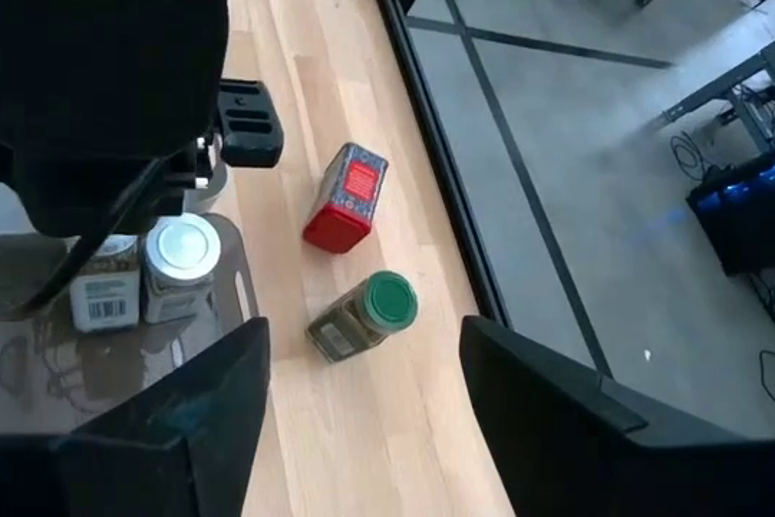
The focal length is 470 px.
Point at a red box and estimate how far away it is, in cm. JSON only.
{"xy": [345, 194], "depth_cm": 40.8}
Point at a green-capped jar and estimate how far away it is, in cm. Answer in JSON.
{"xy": [358, 319], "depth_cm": 34.3}
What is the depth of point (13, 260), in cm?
32.5
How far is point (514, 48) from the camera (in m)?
2.275
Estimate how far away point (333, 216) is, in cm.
40.3
